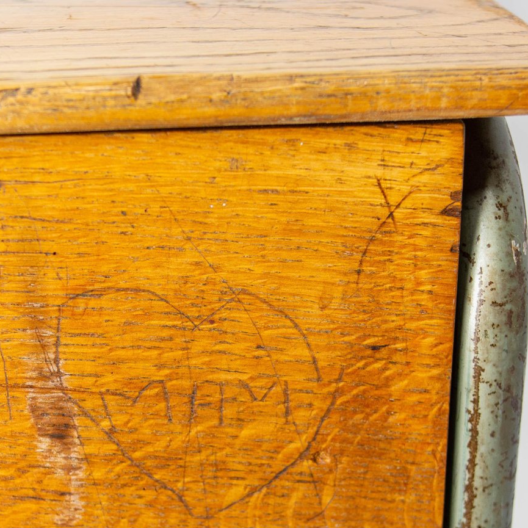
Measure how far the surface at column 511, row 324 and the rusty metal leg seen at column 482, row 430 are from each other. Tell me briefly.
About 35mm.
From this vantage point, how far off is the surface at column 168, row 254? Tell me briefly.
I'd estimate 397mm.
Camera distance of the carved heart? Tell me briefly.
Depth: 413mm.
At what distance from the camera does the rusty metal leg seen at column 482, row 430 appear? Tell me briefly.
Depth: 423mm.
